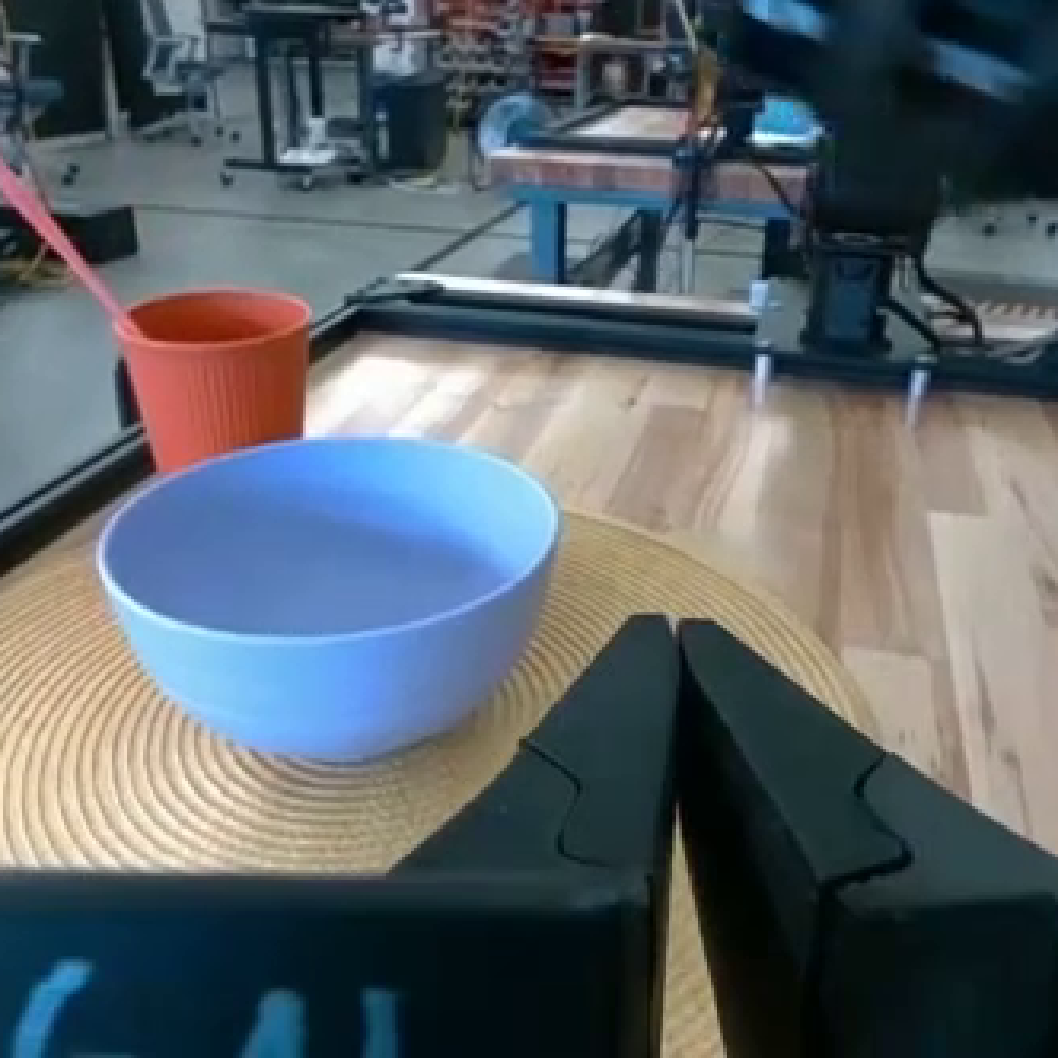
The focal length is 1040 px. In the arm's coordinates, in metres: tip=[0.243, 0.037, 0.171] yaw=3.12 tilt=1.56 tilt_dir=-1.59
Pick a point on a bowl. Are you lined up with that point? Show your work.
Bowl: at (329, 584)
Where the gripper would land if it went straight down: below the picture
Gap right in the picture ≈ -0.111 m
Gap up in the picture ≈ 0.269 m
Picture right, in the arm's axes = (cos(yaw), sin(yaw)) = (cos(3.12), sin(3.12)) = (-1.000, 0.022)
Picture up, in the arm's axes = (-sin(yaw), cos(yaw)) = (-0.022, -1.000)
Move = gap right × picture right + gap up × picture up = -0.111 × (-1.000, 0.022) + 0.269 × (-0.022, -1.000) = (0.105, -0.271) m
Goal = tip + move = (0.243, 0.037) + (0.105, -0.271) = (0.348, -0.234) m
Length of the move = √(0.105² + (-0.271)²) = 0.291 m
Lined up (within 0.02 m)? 0.291 ≥ 0.02, so no
